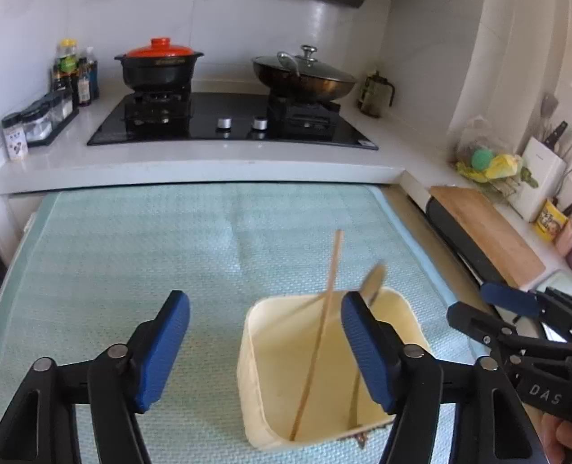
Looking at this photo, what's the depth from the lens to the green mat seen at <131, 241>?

About 15.7 in

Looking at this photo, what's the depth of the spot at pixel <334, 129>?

About 30.5 in

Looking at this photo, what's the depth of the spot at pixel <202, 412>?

About 9.7 in

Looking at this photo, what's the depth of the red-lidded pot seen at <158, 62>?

About 20.9 in

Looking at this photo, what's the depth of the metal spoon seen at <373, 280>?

About 10.1 in

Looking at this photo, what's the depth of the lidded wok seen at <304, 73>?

About 24.0 in

